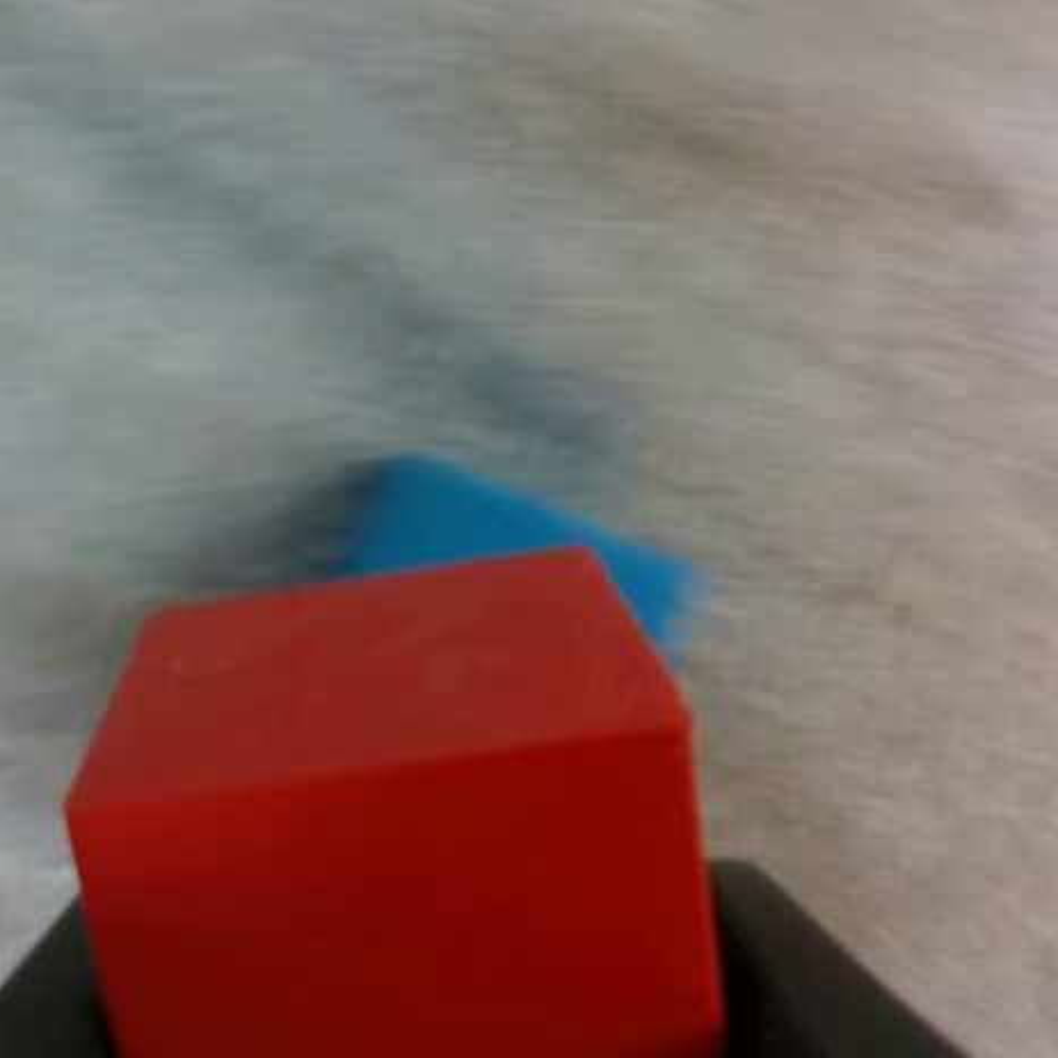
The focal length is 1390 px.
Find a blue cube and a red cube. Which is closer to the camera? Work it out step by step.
Blue cube: at (499, 533), depth ~ 18.0 cm
Red cube: at (398, 807), depth ~ 8.2 cm
Depths: 8.2 < 18.0
Closer to the camera: red cube
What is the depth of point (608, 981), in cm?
8.3
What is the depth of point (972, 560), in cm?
23.0
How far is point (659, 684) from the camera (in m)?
0.09
